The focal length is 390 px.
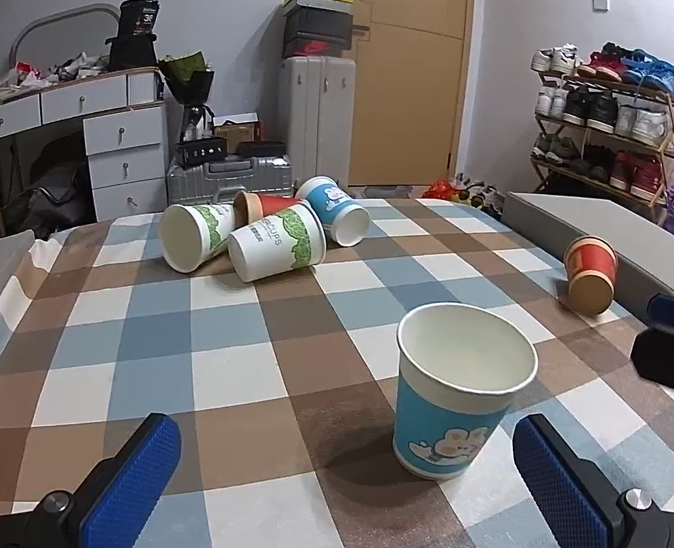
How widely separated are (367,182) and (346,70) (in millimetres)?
875

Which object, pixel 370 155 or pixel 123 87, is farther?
pixel 370 155

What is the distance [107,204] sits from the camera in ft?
4.742

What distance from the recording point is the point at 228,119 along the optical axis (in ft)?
5.537

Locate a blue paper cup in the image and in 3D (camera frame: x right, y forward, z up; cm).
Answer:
(452, 391), at (4.7, 15.0, -4.8)

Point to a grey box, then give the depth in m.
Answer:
(639,242), 0.472 m

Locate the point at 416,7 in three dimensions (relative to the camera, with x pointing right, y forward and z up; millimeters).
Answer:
(444, 1872, 1574)

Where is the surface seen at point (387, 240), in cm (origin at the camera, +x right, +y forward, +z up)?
(6.5, 50.3, 4.4)

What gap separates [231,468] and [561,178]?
1.812m

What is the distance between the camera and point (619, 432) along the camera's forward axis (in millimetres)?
218

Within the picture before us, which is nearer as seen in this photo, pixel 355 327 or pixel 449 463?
pixel 449 463

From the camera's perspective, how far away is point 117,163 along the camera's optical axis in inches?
54.59

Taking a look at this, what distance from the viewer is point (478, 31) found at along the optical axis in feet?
6.679

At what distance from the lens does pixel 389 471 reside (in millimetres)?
200

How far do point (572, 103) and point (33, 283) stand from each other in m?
1.692

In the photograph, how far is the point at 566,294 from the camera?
0.409m

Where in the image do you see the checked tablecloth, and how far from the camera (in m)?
(245, 331), 0.313 m

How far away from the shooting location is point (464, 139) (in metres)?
2.357

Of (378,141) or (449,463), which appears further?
(378,141)

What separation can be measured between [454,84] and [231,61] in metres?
1.338
